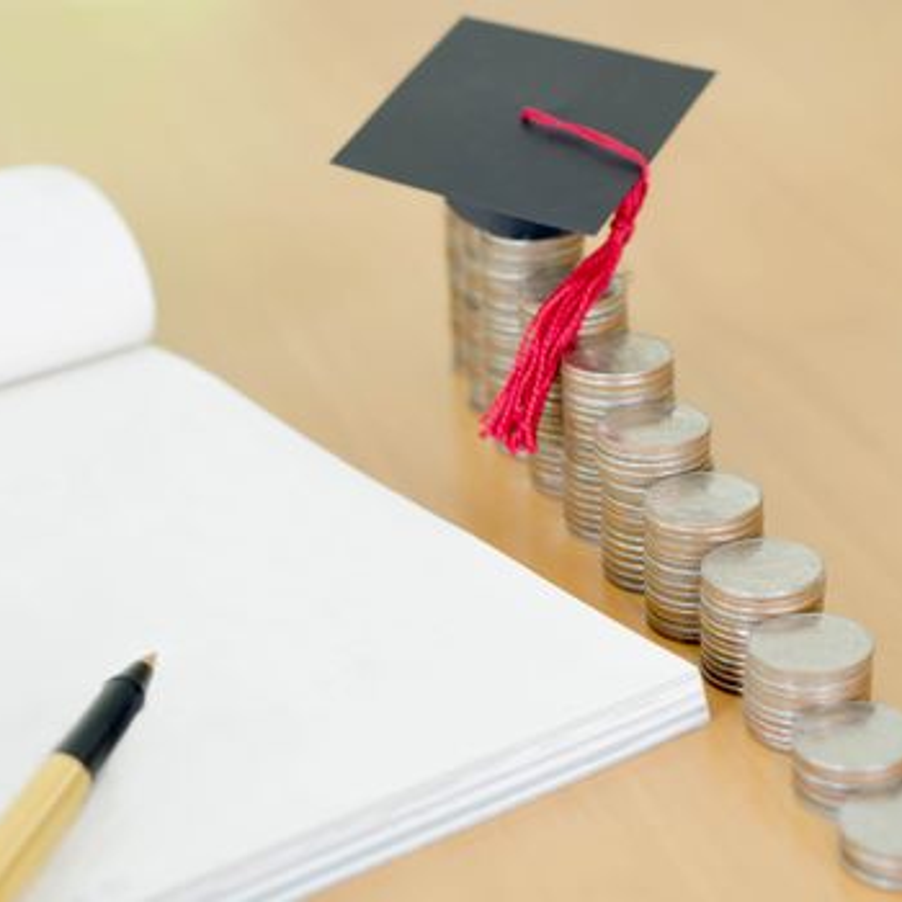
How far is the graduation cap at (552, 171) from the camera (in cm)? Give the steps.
Opposite edges: (690, 65), (505, 448)
Physical size: about 9.7 cm
Size in pixels = sqrt((690 - 505)^2 + (448 - 65)^2) = 425 px
Focal length: about 3700 px
Distance from the camera = focal length * physical size / size in pixels = 3700 * 9.7 / 425 = 84.4 cm
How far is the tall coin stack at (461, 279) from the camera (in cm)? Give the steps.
Opposite edges: (458, 209), (462, 373)
Physical size: about 3.9 cm
Size in pixels = sqrt((462 - 458)^2 + (373 - 209)^2) = 164 px
Distance from the camera = focal length * physical size / size in pixels = 3700 * 3.9 / 164 = 88.0 cm
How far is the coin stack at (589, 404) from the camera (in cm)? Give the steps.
Opposite edges: (668, 345), (568, 529)
Physical size: about 4.5 cm
Size in pixels = sqrt((668 - 568)^2 + (529 - 345)^2) = 209 px
Distance from the camera = focal length * physical size / size in pixels = 3700 * 4.5 / 209 = 79.7 cm
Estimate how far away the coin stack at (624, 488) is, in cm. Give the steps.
Opposite edges: (633, 408), (639, 593)
Physical size: about 3.9 cm
Size in pixels = sqrt((639 - 633)^2 + (593 - 408)^2) = 185 px
Distance from the camera = focal length * physical size / size in pixels = 3700 * 3.9 / 185 = 78.0 cm
